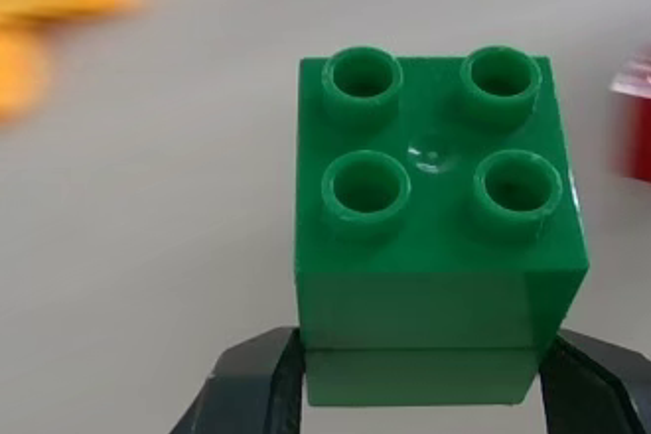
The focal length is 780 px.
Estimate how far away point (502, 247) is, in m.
0.09
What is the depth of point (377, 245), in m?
0.09
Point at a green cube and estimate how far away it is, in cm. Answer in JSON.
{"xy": [438, 223], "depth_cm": 8.7}
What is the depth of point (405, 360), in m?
0.10
